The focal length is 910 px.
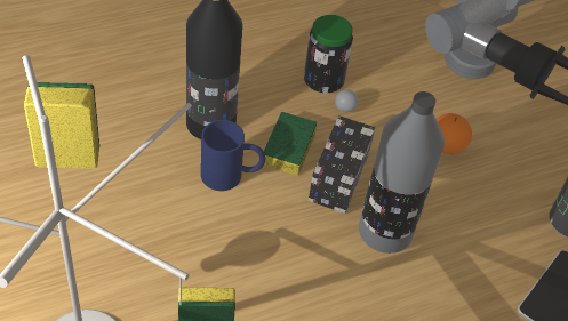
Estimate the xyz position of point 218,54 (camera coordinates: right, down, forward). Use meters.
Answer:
(-0.101, -0.164, 1.391)

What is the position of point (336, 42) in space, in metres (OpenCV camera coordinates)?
(0.090, -0.202, 1.547)

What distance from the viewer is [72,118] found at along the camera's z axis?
0.98m

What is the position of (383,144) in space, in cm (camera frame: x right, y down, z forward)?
(14.0, -2.3, 128.5)

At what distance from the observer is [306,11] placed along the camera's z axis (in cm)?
178.2

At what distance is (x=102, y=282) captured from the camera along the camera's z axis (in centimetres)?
136.4

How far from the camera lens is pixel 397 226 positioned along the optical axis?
1.39 meters

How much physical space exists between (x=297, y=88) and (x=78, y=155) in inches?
27.03

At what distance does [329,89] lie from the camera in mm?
1634

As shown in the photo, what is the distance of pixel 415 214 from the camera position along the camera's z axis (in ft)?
4.50

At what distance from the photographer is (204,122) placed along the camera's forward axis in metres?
1.52

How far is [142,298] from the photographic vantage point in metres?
1.35

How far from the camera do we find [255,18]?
1.76m
